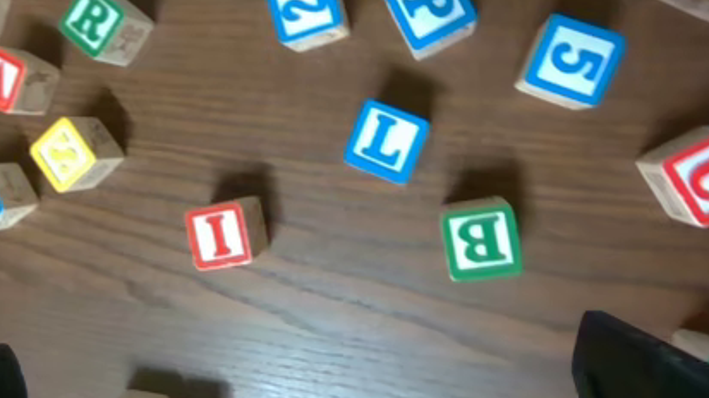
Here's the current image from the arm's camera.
- In the camera's view, should the gripper head left or right to get from the green-lettered cube located at (478,222) to the yellow-topped cube located at (76,151)?
- Left.
- Using the usual image convention with the origin at the top-left corner, which has a smaller row index: the green-lettered cube located at (478,222) or the yellow-topped cube located at (76,151)?
- The yellow-topped cube.
- A vertical partition drawn in the image halfway between the green-lettered cube located at (478,222) and the yellow-topped cube located at (76,151) splits the picture in two. Which part holds the yellow-topped cube located at (76,151): left or right?
- Left.
- If the photo were a map with north at the top, would the green-lettered cube located at (478,222) be south of the yellow-topped cube located at (76,151)?
- Yes.
